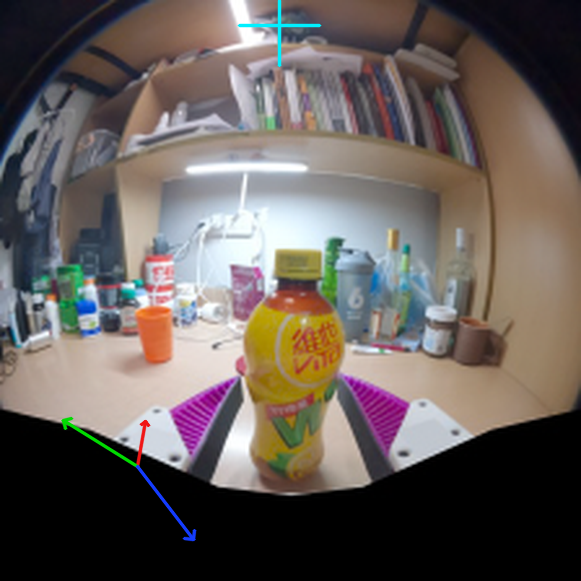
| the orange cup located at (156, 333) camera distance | 34cm. |
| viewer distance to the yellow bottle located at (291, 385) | 12cm. |
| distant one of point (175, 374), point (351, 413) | Point (175, 374). |
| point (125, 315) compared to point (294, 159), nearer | Point (125, 315). |
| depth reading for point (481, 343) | 35cm. |
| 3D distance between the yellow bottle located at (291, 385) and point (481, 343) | 48cm. |
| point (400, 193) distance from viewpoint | 70cm. |
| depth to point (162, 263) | 61cm. |
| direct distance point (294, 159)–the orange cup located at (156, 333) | 52cm. |
